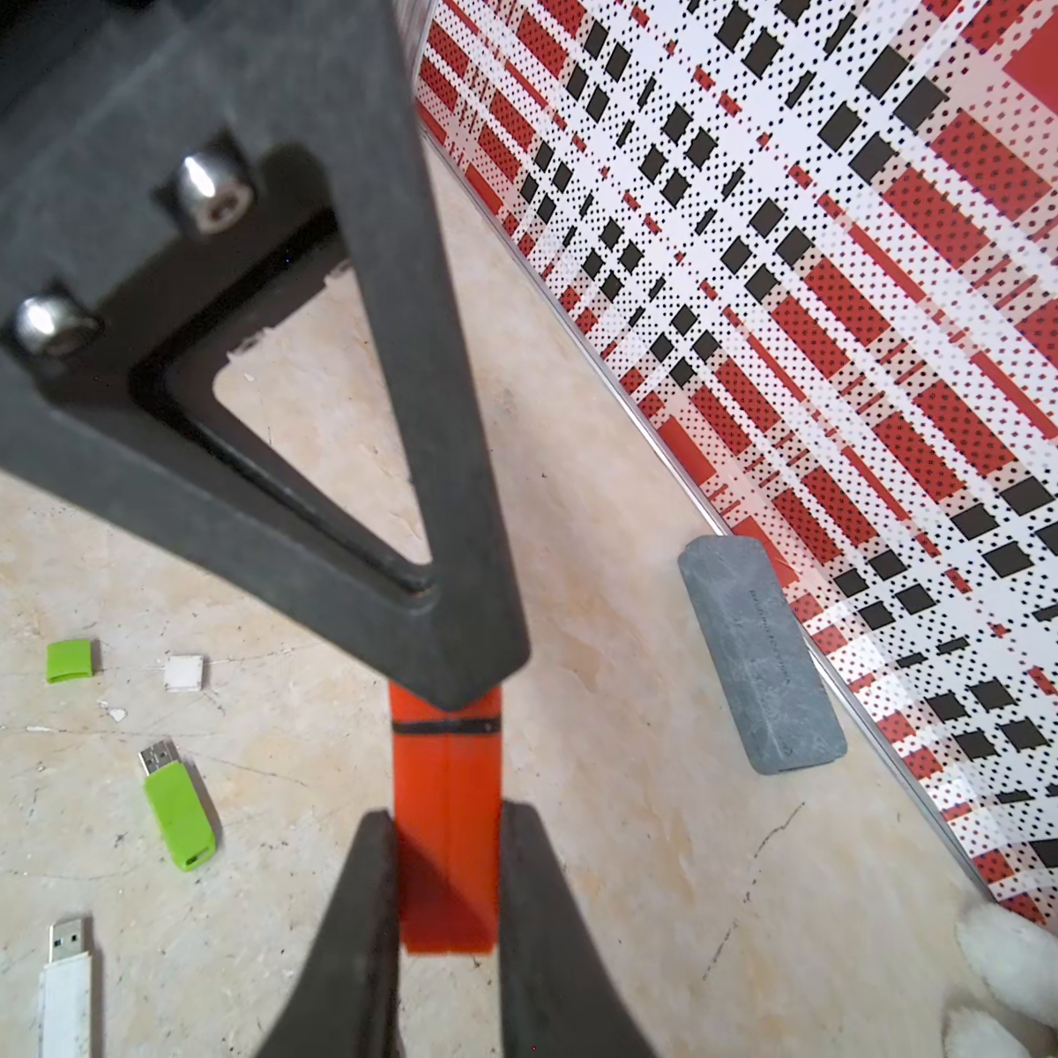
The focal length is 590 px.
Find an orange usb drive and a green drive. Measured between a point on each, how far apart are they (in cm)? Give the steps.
Orange usb drive: pixel (447, 880), depth ≈ 9.3 cm
Green drive: pixel (182, 816), depth ≈ 27.6 cm
Difference in the image plane ≈ 14.4 cm
Depth difference = 27.6 - 9.3 = 18.3 cm
Distance = √(difference in the image plane² + depth difference²) = √(14.4² + 18.3²) = 23.3 cm
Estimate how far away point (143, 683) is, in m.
0.304
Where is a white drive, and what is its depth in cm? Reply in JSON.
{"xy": [68, 994], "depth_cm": 23.5}
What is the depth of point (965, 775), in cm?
47.5
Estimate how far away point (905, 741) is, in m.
0.494
